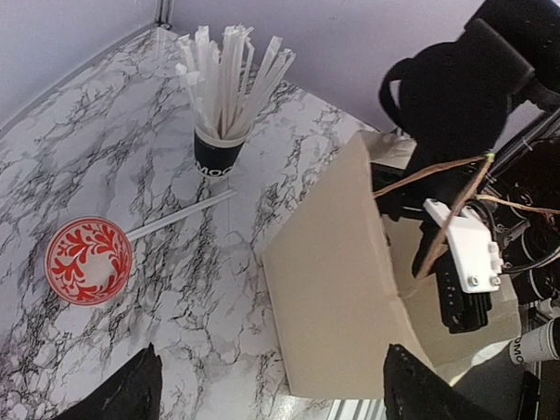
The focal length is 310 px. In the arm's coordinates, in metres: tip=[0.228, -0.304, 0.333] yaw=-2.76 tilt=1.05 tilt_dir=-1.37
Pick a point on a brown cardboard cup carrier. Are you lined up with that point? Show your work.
Brown cardboard cup carrier: at (336, 283)
Where the gripper would land if it went straight down: (199, 382)
Gap right in the image ≈ 0.096 m
Gap up in the image ≈ 0.081 m
Image right, in the arm's axes = (cos(yaw), sin(yaw)) = (cos(-2.76), sin(-2.76)) = (-0.928, -0.372)
Image up, in the arm's axes = (-sin(yaw), cos(yaw)) = (0.372, -0.928)
Move = gap right × image right + gap up × image up = 0.096 × (-0.928, -0.372) + 0.081 × (0.372, -0.928) = (-0.059, -0.111) m
New position = tip + move = (0.228, -0.304) + (-0.059, -0.111) = (0.169, -0.415) m
Length of the move = √((-0.059)² + (-0.111)²) = 0.126 m
Lined up (within 0.02 m)? 0.126 ≥ 0.02, so no
